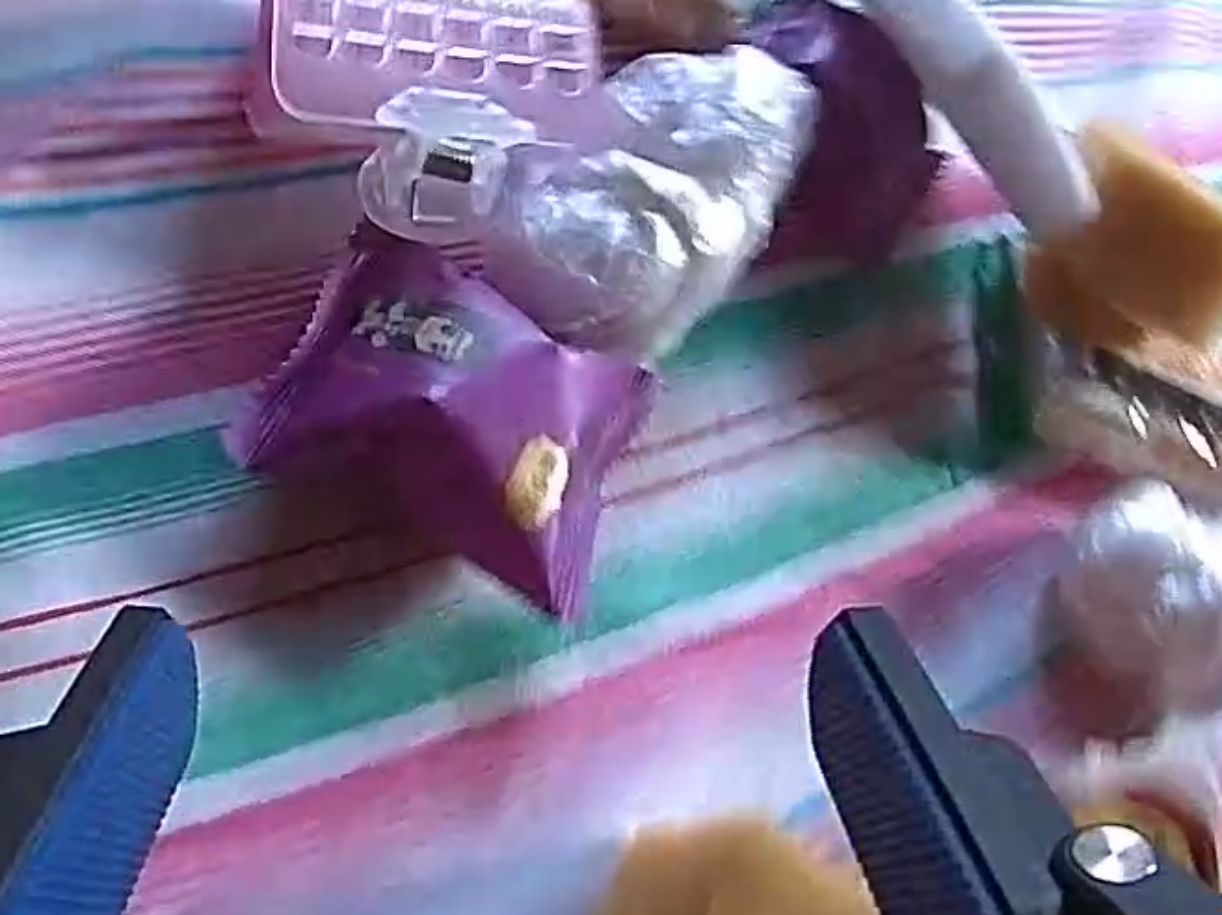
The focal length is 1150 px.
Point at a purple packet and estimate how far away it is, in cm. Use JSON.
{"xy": [438, 421], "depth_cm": 17.8}
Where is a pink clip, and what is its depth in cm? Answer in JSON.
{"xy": [426, 43], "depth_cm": 20.9}
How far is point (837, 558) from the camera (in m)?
0.23
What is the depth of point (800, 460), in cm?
23.5
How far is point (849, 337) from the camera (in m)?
0.26
